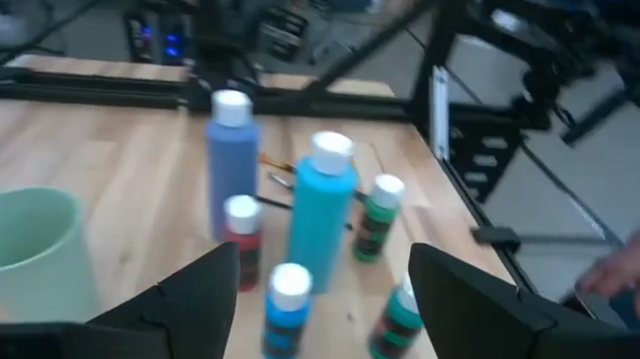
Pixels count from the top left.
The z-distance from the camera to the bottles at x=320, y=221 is 27.9 cm.
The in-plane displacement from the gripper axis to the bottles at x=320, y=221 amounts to 0.3 cm right and 5.8 cm down.
